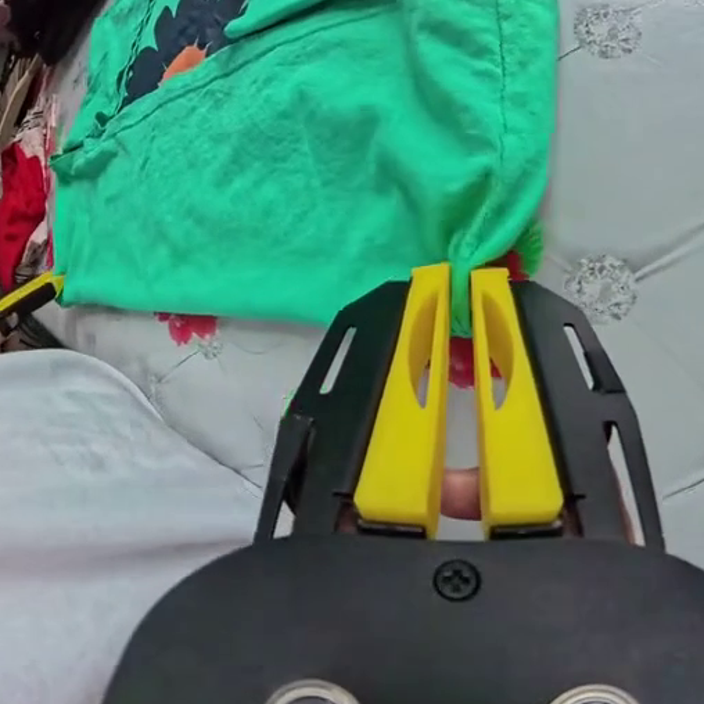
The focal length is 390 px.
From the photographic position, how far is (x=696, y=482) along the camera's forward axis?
0.163 metres

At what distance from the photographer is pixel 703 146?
0.406 feet

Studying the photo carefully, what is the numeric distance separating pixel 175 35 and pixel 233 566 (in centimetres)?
52.4

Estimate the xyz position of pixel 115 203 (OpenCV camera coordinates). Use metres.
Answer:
(-0.305, -0.168, 0.430)

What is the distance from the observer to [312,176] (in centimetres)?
25.9

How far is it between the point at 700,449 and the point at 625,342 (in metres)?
0.080

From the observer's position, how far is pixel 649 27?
119 millimetres

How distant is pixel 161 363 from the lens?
423mm

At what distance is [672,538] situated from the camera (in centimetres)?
17.5

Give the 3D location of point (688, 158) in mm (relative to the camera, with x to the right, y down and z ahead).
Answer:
(167, -93, 131)

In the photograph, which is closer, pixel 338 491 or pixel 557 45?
pixel 338 491

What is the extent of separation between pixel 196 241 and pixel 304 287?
0.136 metres

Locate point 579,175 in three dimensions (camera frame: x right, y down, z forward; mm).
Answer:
(117, -91, 165)

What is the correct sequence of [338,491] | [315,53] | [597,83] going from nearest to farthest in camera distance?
[338,491] → [597,83] → [315,53]

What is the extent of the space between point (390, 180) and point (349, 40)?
118 millimetres

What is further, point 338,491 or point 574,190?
point 574,190

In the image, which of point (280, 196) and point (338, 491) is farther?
point (280, 196)

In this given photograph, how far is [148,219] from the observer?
383mm

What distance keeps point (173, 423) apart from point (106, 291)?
18.8 cm

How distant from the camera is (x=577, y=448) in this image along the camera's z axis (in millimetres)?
64

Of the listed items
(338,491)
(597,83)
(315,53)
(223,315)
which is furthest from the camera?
(223,315)

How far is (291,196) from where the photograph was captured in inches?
10.73

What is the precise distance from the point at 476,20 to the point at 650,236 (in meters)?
0.151
